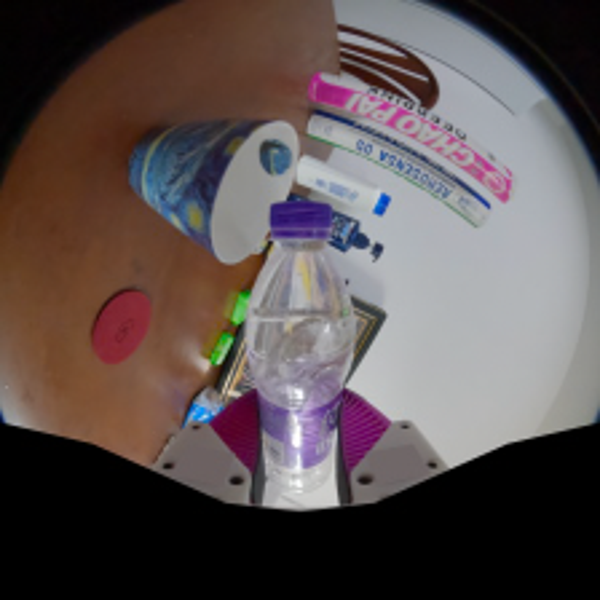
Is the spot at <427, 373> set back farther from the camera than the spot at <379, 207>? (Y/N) Y
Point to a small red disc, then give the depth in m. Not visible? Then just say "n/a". <121, 328>, 0.185 m
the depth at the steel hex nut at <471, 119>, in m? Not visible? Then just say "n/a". n/a
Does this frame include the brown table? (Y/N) Y
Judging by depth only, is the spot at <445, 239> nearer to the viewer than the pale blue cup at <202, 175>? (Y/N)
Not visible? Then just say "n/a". N
